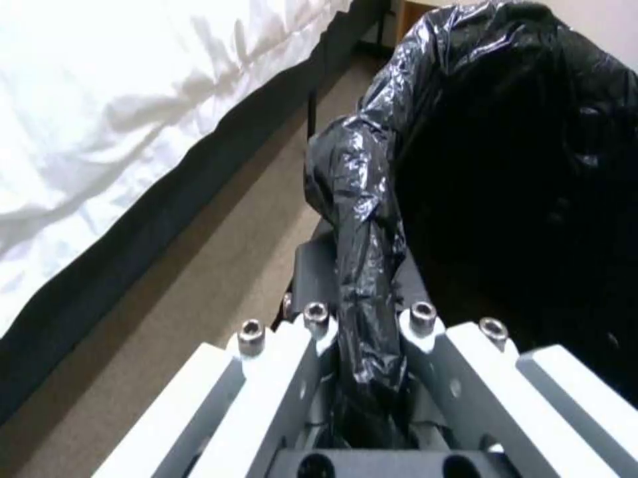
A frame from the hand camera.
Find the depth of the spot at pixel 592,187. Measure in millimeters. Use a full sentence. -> Along the camera's viewing axis, the spot at pixel 592,187 is 180 mm out.
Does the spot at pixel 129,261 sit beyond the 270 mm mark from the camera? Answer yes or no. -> yes
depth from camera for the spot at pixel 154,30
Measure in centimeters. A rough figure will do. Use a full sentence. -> Along the camera's viewing axis, the spot at pixel 154,30 is 28 cm out.
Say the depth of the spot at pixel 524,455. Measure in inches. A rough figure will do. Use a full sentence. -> The spot at pixel 524,455 has a depth from the camera of 2 in.
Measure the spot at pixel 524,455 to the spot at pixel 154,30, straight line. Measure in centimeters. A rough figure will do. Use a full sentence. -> A string stretched from the spot at pixel 524,455 to the spot at pixel 154,30 would measure 34 cm.
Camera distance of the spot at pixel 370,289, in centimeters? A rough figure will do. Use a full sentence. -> Seen from the camera, the spot at pixel 370,289 lies at a depth of 9 cm.
